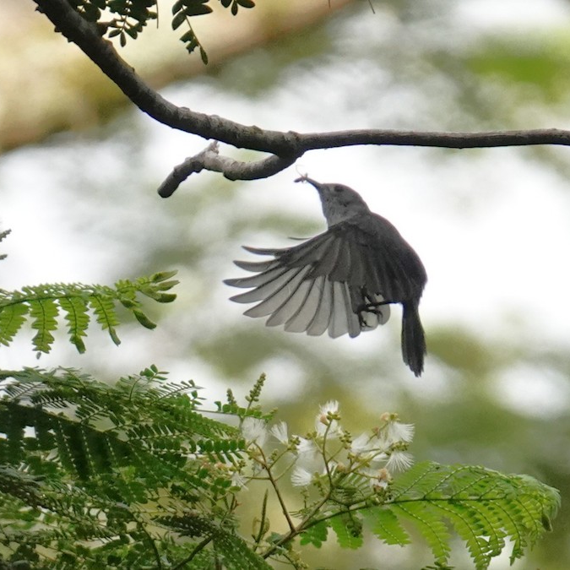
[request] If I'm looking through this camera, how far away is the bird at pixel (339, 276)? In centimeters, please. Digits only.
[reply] 88.4
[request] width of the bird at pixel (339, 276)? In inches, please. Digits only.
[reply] 4.7
